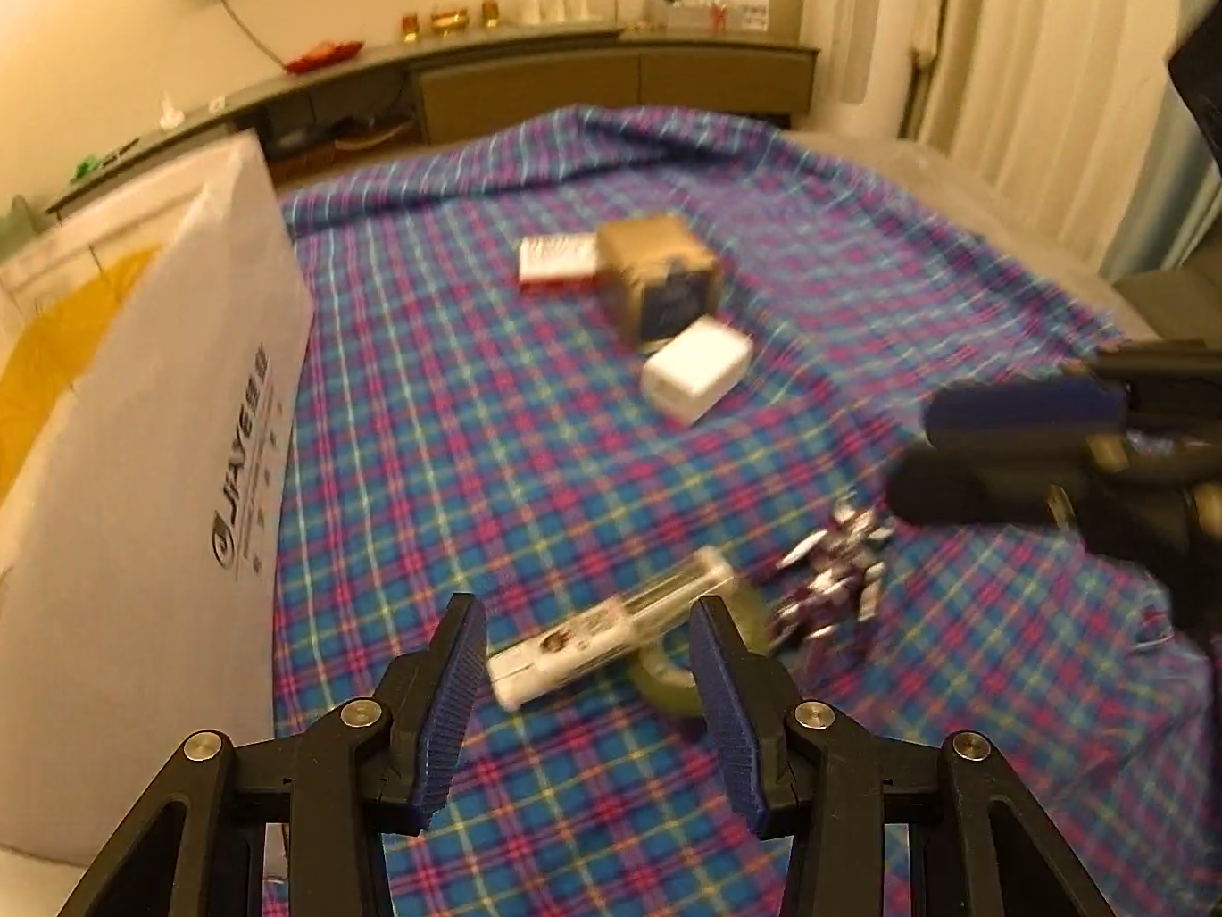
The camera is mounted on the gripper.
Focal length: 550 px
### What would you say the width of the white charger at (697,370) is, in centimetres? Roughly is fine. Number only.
3

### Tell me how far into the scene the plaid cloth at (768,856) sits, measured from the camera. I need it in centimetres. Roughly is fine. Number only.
13

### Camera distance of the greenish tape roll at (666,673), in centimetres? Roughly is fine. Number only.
16

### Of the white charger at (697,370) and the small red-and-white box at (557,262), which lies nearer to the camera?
white charger

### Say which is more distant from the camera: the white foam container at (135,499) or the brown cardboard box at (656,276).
brown cardboard box

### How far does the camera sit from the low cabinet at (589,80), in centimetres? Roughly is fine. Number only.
116

